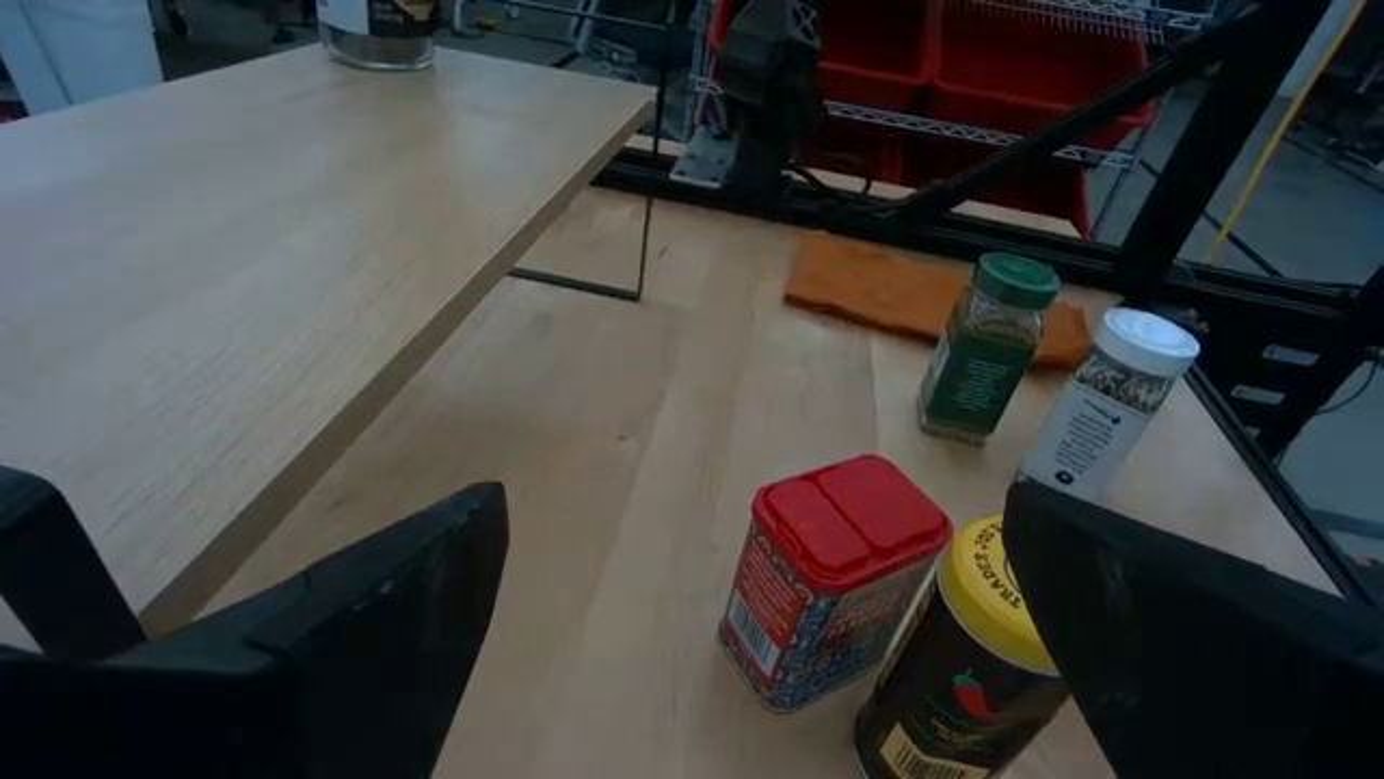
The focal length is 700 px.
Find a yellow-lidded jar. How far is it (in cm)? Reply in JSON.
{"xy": [967, 695], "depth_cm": 20.4}
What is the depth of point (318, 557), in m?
0.299
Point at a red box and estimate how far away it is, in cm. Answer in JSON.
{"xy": [1026, 68], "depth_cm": 191.3}
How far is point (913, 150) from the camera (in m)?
1.973
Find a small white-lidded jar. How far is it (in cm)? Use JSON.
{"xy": [1147, 349], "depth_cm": 32.8}
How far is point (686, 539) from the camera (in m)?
0.336
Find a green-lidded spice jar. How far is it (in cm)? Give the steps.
Location: (991, 336)
Opposite edges: (946, 435), (1026, 261)
Apparent size = sqrt((1026 - 946)^2 + (435 - 261)^2) = 192 px
Actual size ≈ 11.2 cm
Distance = focal length * actual size / apparent size = 700 * 11.2 / 192 = 40.8 cm
